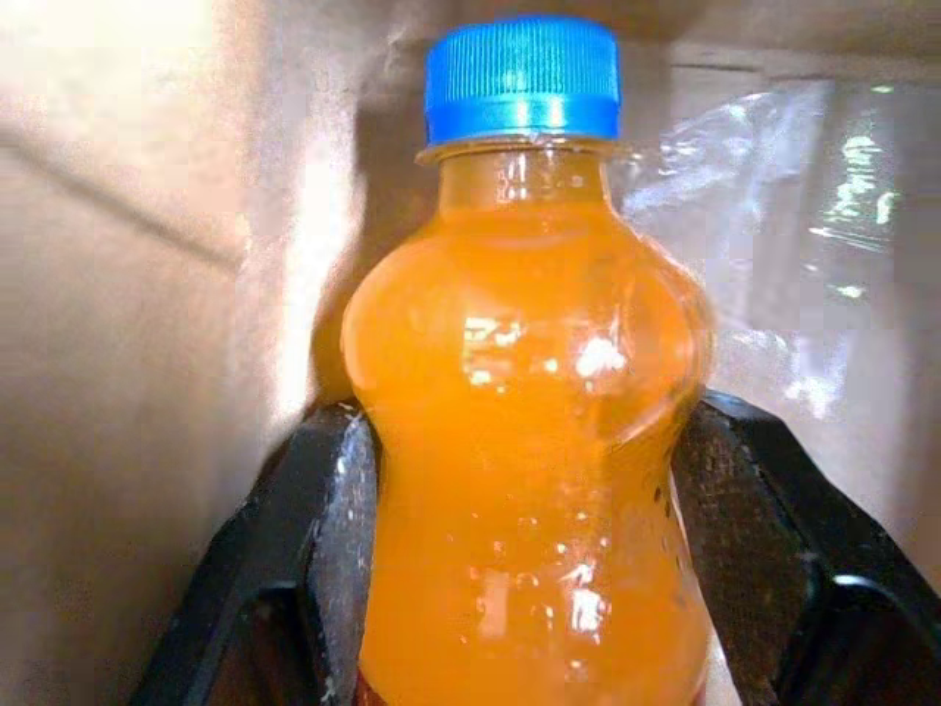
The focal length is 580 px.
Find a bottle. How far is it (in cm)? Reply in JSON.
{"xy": [527, 346], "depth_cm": 7.6}
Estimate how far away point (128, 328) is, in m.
0.07
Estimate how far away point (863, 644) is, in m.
0.06
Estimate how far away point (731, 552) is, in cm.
7.8
